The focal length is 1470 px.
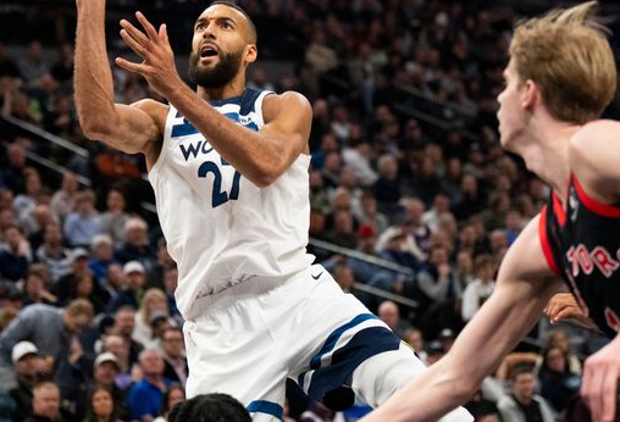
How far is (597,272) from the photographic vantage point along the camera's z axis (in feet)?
13.5

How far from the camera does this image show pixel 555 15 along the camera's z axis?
4.25 metres

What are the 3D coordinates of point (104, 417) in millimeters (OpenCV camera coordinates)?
(-1709, 1720, 12198)

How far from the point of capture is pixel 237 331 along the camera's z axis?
659cm

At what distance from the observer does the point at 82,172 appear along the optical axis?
19.0 metres

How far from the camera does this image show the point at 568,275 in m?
4.25

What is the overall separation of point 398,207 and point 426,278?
344cm

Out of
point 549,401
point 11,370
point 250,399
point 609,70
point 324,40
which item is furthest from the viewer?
point 324,40

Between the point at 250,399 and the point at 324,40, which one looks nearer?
the point at 250,399

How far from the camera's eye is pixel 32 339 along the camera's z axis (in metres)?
13.3

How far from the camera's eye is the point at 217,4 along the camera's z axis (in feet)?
23.4

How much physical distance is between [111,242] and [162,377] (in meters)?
3.36

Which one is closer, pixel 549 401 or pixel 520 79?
pixel 520 79

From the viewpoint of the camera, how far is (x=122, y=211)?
57.0ft

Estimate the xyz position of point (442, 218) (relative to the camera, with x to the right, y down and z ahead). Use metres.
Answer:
(1.76, 0.11, 19.62)

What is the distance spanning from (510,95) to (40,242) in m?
12.5

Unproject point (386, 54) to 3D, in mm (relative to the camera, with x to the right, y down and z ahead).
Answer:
(1412, -2904, 27290)

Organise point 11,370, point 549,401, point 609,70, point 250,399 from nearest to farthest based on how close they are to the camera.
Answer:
point 609,70, point 250,399, point 11,370, point 549,401

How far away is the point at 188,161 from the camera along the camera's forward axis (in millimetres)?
6688

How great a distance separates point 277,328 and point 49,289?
891 cm

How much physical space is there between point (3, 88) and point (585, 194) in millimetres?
16586

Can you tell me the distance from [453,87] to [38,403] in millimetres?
16443

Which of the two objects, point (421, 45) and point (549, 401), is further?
point (421, 45)
